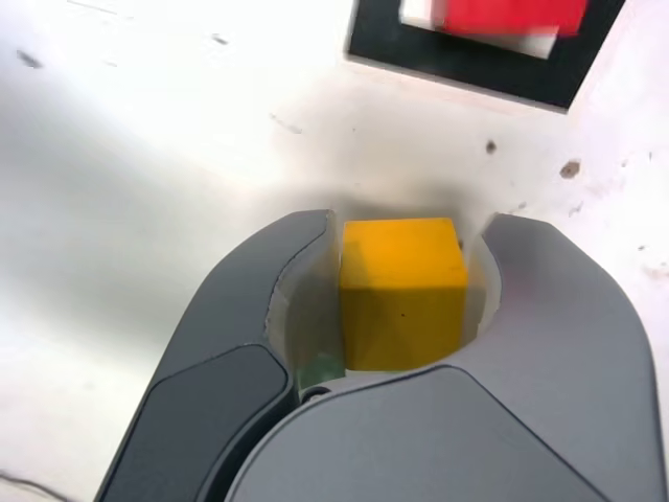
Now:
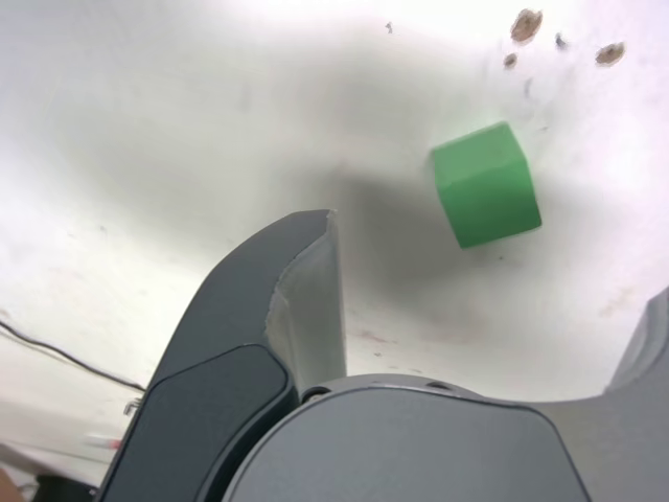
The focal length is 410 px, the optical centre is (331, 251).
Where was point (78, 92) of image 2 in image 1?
[78, 290]
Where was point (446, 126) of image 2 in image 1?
hidden
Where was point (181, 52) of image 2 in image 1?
[167, 265]
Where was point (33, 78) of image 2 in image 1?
[40, 280]
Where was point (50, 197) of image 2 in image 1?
[48, 364]
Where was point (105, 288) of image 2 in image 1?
[95, 434]
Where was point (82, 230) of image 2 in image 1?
[75, 389]
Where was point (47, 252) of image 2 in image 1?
[41, 406]
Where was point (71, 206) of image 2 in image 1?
[66, 371]
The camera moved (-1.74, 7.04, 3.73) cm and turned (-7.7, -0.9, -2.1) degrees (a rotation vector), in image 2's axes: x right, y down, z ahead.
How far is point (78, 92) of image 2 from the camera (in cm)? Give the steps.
Match in image 1: (78, 290)
Lens distortion: small
Corrected for the turn = (78, 290) rotated by (7.7, 0.9, 2.1) degrees = (87, 226)
Parallax in y = 226 - 92 = 134 px
Pixels from centre = 226 - 251 = -25 px
Depth = (focal length * move down - pixels from centre * move ahead) / parallax = (410 * 7.04 - (-25) * 3.73) / 134 = (2886.4 - (-93.25)) / 134 = 2979.65 / 134 = 22.2 cm
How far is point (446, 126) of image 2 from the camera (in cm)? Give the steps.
Match in image 1: hidden, so can't triangulate
Depth ~ 20.6 cm
